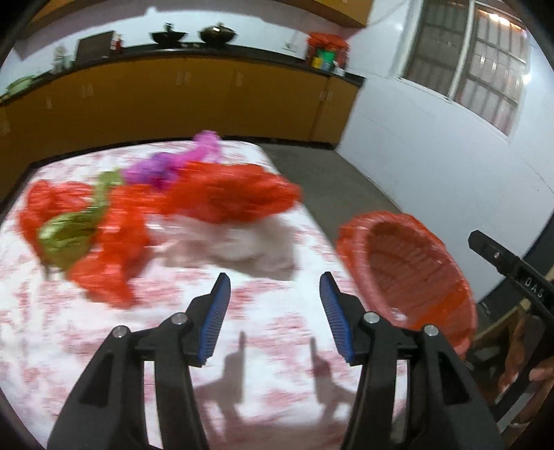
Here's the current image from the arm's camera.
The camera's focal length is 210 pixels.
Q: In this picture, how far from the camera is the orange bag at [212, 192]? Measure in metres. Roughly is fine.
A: I'd say 0.16 m.
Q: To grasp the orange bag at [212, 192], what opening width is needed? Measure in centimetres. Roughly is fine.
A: About 5 cm.
